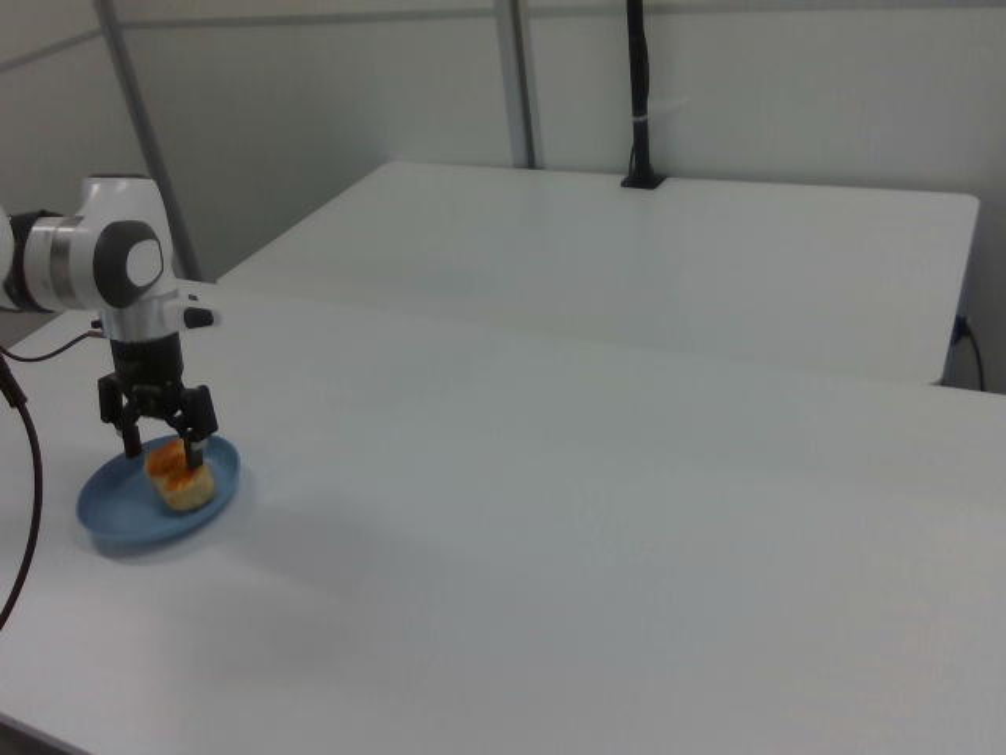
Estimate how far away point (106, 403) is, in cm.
115.8
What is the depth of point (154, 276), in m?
1.01
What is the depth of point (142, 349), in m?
1.08
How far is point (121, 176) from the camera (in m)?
1.02
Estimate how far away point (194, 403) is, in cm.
110.3
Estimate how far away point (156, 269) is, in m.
1.02
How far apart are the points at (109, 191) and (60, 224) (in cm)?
6.7
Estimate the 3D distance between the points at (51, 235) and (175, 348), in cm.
20.5
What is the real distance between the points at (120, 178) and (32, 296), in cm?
15.5
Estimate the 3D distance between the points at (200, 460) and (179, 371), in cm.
10.9
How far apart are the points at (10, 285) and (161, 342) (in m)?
0.18
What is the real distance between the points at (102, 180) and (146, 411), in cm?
28.0
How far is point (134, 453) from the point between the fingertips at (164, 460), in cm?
4.3
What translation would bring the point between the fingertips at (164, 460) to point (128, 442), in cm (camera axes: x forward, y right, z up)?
-0.1, -4.4, 2.1
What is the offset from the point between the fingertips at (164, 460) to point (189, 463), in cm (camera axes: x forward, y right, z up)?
-3.0, 4.1, -0.1
